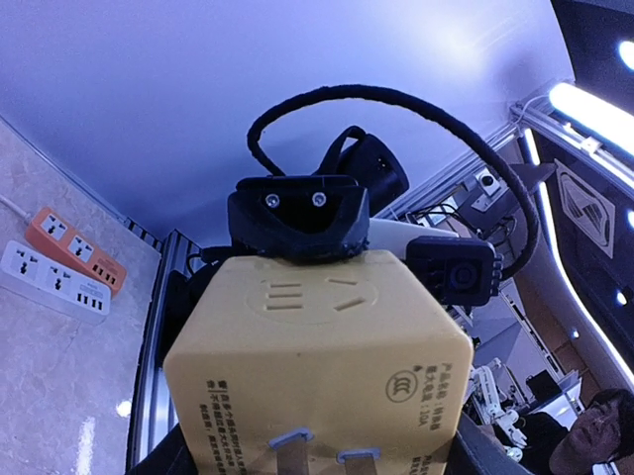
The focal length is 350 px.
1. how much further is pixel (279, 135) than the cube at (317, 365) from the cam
21.3 inches
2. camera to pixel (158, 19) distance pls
17.1 inches
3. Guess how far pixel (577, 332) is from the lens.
156.0 inches
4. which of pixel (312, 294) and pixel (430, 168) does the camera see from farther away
pixel (430, 168)
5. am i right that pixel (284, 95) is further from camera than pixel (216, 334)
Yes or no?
yes
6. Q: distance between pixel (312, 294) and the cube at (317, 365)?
1.0 inches
